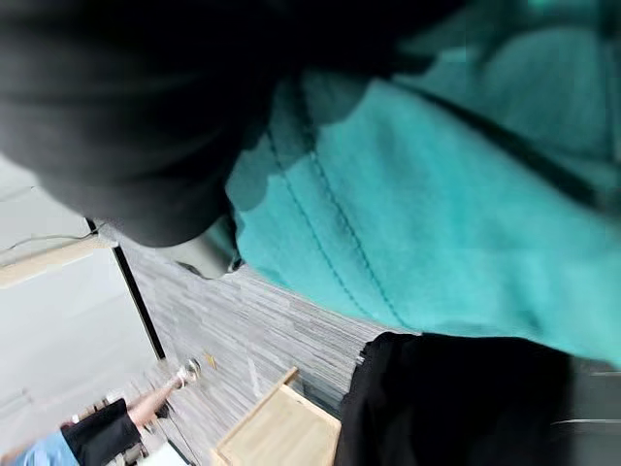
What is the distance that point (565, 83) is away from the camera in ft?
0.251

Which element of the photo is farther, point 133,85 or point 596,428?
point 596,428

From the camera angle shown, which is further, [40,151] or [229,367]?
[229,367]

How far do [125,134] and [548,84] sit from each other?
0.122 metres

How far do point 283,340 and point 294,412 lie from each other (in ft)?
0.954

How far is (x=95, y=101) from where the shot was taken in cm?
8.2

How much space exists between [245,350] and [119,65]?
1.616m

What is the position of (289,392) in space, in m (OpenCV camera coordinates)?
(-0.053, 0.597, 1.181)

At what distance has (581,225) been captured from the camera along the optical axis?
83 millimetres

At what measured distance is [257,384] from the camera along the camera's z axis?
5.220 feet

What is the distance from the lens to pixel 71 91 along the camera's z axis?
0.078 meters

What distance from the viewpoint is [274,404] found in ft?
3.739

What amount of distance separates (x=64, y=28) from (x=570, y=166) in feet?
0.397

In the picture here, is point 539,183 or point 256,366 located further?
point 256,366

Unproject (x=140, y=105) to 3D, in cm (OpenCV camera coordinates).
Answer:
(-4.9, -4.2, 8.7)

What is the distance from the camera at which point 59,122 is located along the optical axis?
85 millimetres

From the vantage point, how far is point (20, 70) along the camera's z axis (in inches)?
2.76

